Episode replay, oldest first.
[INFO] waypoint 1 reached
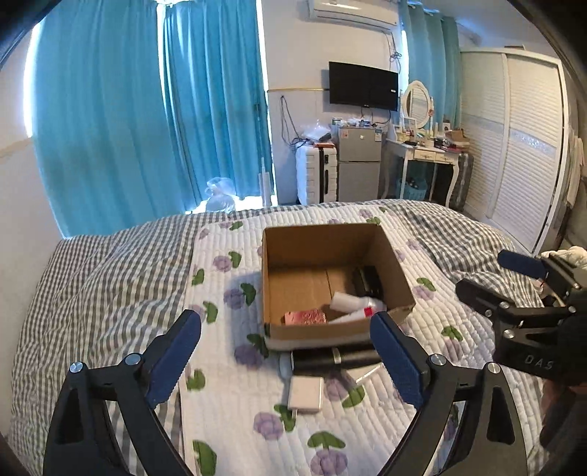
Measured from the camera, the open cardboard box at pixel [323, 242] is 0.4 m away.
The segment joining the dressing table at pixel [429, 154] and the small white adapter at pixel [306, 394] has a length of 2.2 m.
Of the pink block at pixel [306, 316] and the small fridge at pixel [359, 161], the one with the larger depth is the small fridge.
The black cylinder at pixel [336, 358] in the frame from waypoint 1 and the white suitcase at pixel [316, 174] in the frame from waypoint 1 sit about 1.7 m from each other.
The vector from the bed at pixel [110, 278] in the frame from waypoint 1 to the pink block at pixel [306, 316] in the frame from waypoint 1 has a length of 0.4 m.
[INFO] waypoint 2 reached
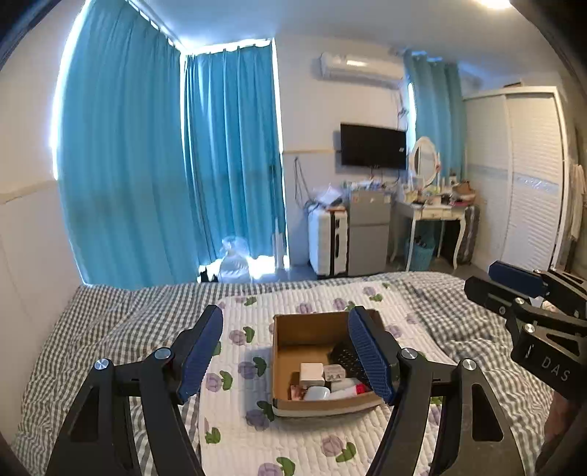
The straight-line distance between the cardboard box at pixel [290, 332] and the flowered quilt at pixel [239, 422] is 0.2 m.
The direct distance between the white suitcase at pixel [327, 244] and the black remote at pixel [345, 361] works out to 1.6 m.
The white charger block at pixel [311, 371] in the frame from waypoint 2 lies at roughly 0.4 m from the camera.
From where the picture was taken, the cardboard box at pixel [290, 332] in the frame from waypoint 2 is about 0.5 m away.
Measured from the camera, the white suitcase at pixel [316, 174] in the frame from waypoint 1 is 1.8 m away.
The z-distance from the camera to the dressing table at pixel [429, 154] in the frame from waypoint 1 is 1.6 m.
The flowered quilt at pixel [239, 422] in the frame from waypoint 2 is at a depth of 0.3 m.
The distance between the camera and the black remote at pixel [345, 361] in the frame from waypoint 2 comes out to 0.4 m.
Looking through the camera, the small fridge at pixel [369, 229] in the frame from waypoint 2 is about 1.9 m away.
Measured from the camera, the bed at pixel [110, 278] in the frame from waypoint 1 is 0.4 m away.
